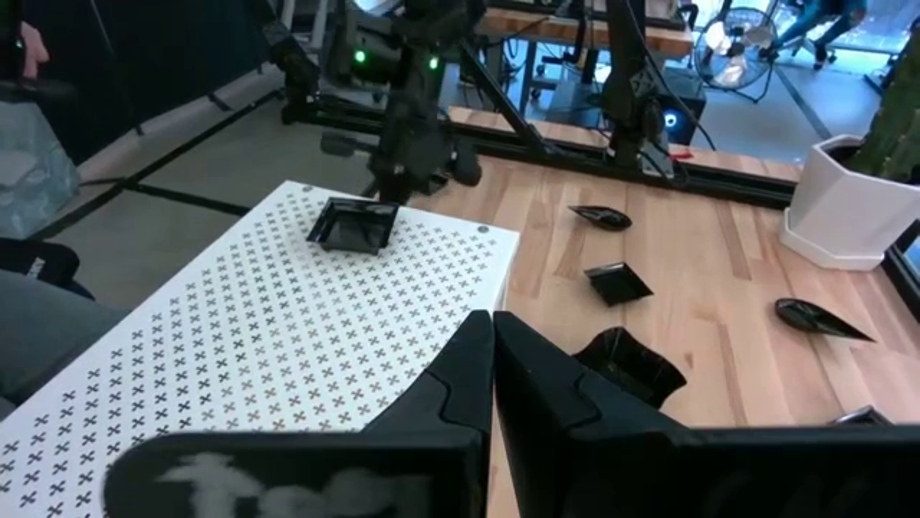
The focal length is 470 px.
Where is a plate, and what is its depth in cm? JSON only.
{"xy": [354, 228], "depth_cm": 38.0}
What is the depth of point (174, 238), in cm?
201.5
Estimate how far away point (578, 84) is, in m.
2.985
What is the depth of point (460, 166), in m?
0.540
